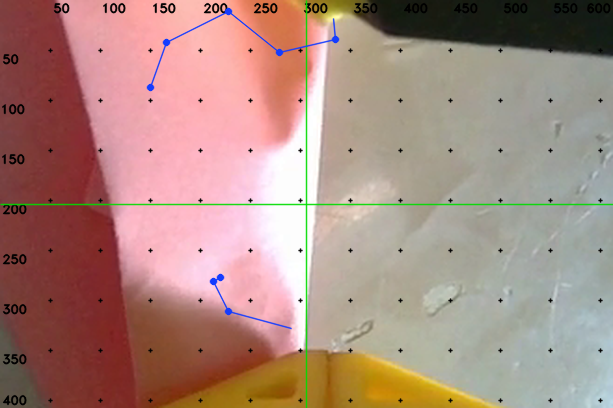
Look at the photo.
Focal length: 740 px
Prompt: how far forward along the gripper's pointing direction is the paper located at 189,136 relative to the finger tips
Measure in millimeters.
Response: Approx. 6 mm.

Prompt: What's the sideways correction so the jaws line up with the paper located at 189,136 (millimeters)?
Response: Left 16 mm.

